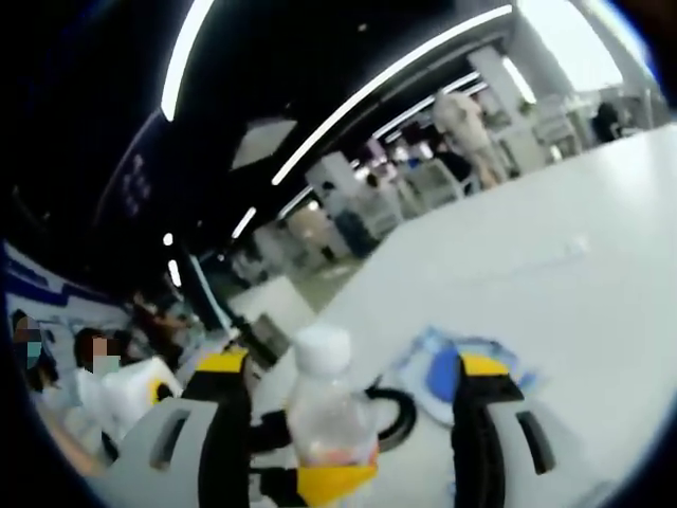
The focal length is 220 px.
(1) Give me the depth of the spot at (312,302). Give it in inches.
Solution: approx. 135.4 in
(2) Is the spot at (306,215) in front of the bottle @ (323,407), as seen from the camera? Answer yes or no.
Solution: no
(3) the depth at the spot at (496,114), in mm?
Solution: approx. 3379 mm
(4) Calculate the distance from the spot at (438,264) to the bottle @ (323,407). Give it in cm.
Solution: approx. 52.3 cm
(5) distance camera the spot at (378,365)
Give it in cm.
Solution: approx. 37.0 cm
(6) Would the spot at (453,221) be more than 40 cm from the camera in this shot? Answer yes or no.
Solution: yes
